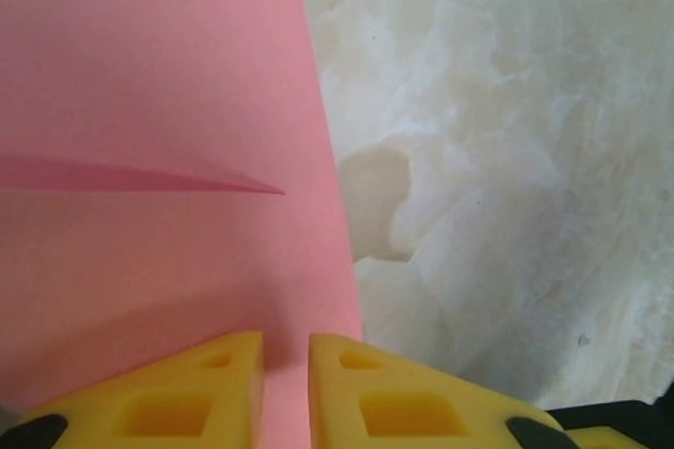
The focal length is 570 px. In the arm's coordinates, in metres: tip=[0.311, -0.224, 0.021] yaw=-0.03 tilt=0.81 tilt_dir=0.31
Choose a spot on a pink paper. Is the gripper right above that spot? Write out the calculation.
Pink paper: pixel (70, 27)
Where the gripper would land: (258, 342)
Error right in the picture ≈ -0.029 m
Error up in the picture ≈ 0.054 m
Picture right, in the arm's axes = (cos(yaw), sin(yaw)) = (cos(-0.03), sin(-0.03)) = (1.000, -0.030)
Picture up, in the arm's axes = (-sin(yaw), cos(yaw)) = (0.030, 1.000)
Move = error right · picture right + error up · picture up = -0.029 · (1.000, -0.030) + 0.054 · (0.030, 1.000) = (-0.027, 0.055) m
Target = tip + move = (0.311, -0.224) + (-0.027, 0.055) = (0.284, -0.169) m
Distance to move = √((-0.027)² + 0.055²) = 0.061 m
Lined up (within 0.02 m)? 0.061 ≥ 0.02, so no
